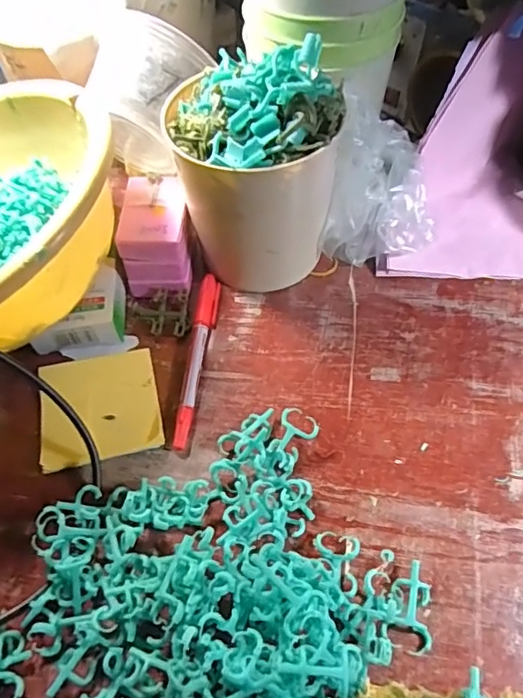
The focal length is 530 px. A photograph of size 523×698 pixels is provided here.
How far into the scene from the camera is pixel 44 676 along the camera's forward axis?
0.264 m

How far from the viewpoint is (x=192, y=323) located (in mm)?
381

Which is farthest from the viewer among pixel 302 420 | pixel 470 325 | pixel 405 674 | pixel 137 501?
pixel 470 325

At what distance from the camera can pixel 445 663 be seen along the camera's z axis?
262mm

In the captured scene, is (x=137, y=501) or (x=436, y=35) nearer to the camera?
(x=137, y=501)

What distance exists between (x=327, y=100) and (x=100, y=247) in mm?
169

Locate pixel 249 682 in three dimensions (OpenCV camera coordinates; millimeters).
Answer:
(-5, 143, 226)

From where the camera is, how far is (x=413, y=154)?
396mm

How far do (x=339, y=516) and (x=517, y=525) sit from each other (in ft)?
0.329

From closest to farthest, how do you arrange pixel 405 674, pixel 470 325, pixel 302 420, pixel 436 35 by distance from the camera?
pixel 405 674, pixel 302 420, pixel 470 325, pixel 436 35

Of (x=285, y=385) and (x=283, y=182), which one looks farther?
(x=285, y=385)

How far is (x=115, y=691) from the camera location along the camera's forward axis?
0.827ft

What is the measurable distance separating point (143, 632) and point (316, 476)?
125 millimetres

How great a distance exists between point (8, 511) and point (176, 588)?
11.8cm

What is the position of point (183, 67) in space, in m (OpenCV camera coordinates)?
(-0.053, -0.190, 0.356)

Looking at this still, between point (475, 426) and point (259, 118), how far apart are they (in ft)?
0.756

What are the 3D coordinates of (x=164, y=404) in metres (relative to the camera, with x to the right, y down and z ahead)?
(-0.065, 0.037, 0.351)

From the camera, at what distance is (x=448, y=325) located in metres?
0.380

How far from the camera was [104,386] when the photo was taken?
0.358 meters

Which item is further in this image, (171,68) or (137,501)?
(171,68)

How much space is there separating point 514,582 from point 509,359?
0.146 metres

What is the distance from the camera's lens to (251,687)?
0.745 ft

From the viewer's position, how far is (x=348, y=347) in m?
0.372
